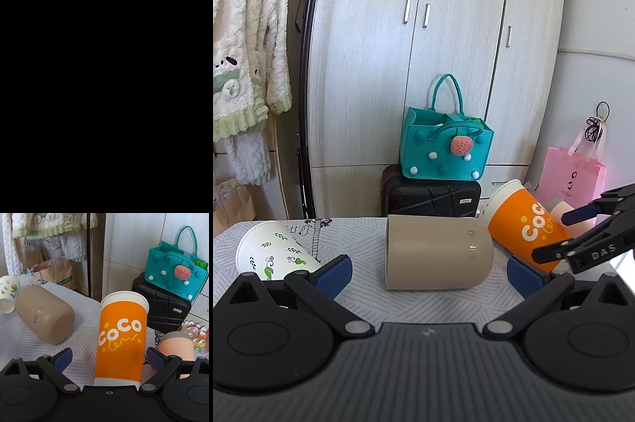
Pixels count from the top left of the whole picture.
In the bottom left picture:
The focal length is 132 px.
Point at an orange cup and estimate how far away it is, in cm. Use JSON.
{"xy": [122, 337], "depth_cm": 16.2}
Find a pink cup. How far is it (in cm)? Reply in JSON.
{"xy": [175, 346], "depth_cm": 17.3}
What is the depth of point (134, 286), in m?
0.700
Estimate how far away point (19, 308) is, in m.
0.196
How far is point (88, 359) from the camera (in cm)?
21.0
